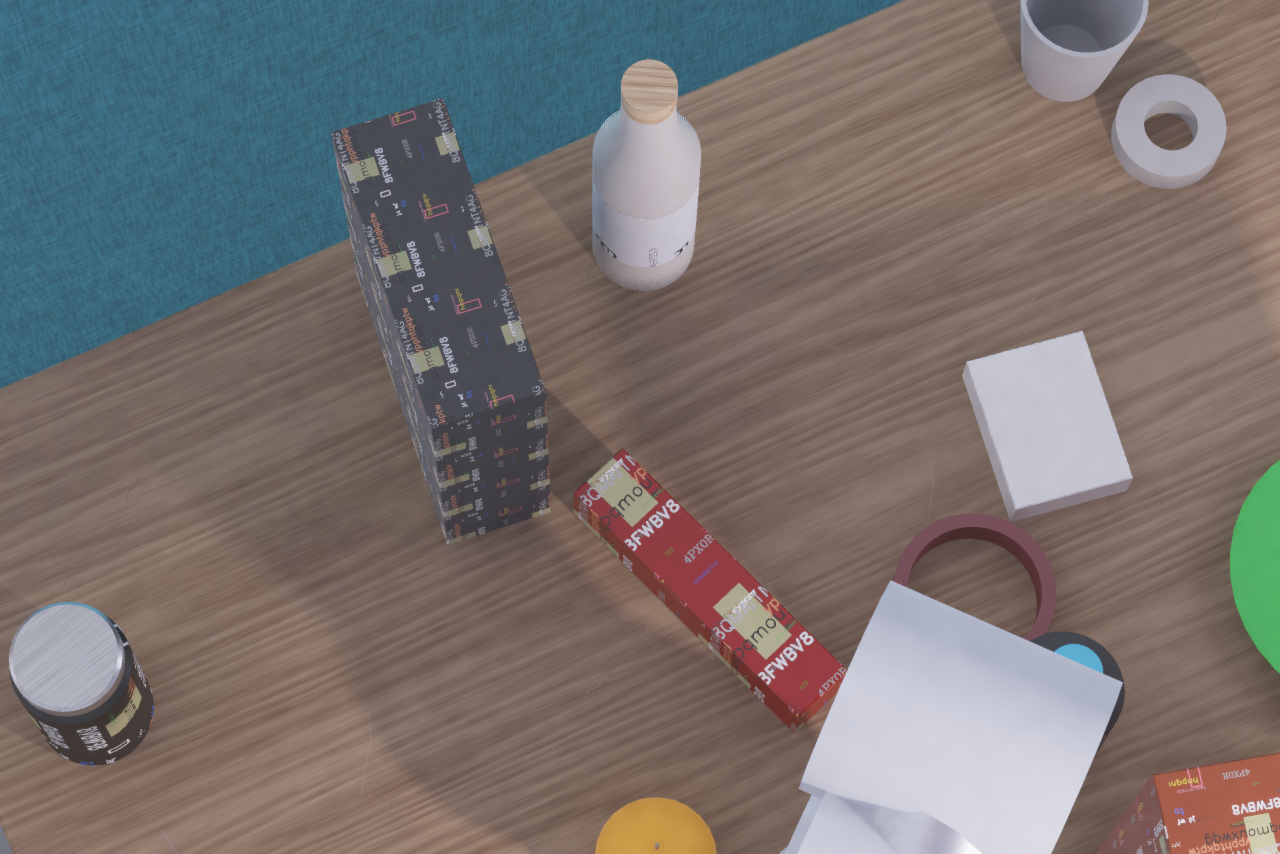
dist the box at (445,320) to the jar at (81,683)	0.27 meters.
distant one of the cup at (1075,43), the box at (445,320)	The cup.
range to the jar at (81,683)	1.84 meters.
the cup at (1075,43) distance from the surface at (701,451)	0.34 meters.
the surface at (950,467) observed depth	2.02 meters.
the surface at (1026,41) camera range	2.04 meters.
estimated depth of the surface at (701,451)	2.02 meters.
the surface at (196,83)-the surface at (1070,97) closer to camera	The surface at (1070,97).
